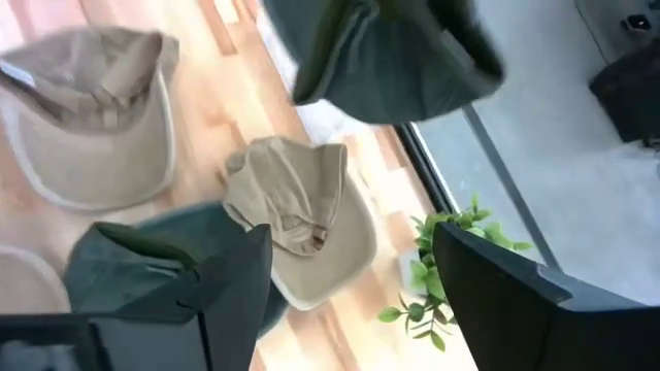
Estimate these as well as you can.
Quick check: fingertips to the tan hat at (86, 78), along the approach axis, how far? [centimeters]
30 centimeters
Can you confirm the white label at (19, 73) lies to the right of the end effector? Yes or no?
no
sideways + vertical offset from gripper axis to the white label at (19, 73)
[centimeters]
left: 33 centimeters, up: 4 centimeters
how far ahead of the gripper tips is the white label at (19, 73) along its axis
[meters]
0.27 meters
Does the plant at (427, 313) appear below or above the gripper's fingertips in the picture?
below
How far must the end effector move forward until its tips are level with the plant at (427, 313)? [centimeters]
22 centimeters
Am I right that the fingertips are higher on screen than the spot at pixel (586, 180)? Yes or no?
no
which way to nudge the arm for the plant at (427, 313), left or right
right
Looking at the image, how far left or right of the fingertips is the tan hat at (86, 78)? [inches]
left: 11 inches
